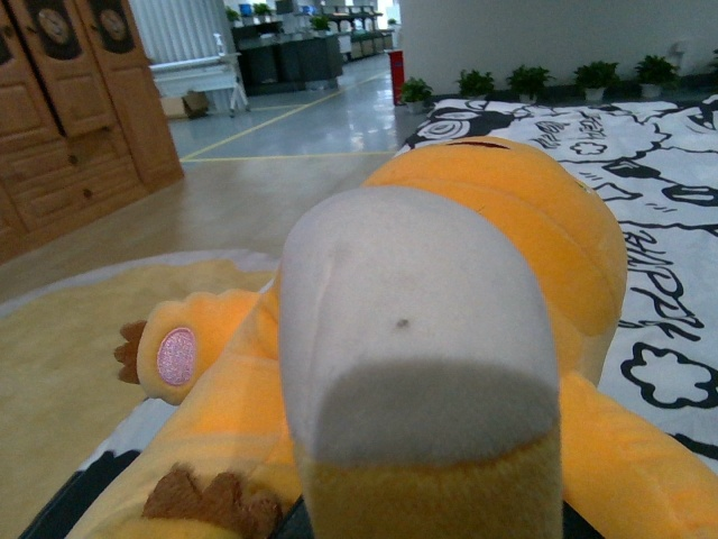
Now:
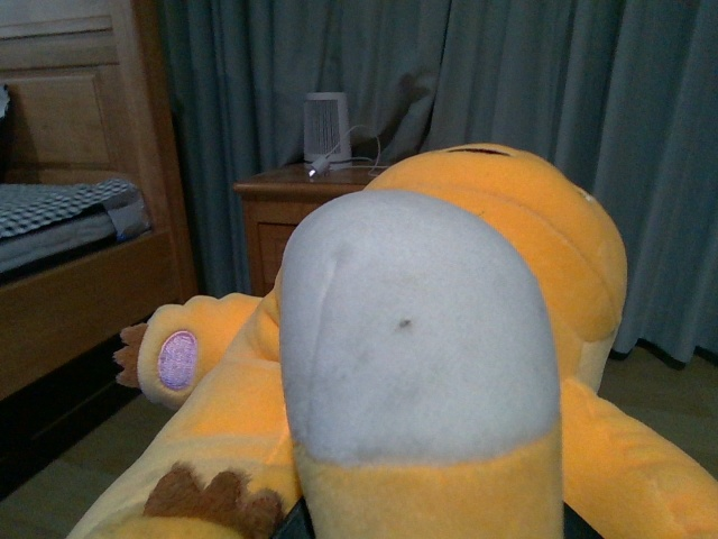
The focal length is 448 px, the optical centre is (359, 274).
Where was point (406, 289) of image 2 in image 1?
moved
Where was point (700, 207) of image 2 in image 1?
out of view
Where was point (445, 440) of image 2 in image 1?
moved
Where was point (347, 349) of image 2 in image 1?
moved
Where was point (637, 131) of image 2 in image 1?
out of view
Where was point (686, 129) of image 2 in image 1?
out of view
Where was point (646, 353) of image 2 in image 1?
out of view
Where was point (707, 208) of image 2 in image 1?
out of view
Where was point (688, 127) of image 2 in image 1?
out of view
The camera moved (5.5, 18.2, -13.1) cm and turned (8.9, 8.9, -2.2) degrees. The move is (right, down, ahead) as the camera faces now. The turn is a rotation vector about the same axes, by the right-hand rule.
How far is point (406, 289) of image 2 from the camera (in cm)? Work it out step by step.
Match in image 1: it moved, so can't triangulate
Estimated depth ≈ 7.0 cm
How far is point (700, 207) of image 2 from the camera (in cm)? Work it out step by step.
Match in image 1: out of view, so can't triangulate
Estimated depth ≈ 105.6 cm
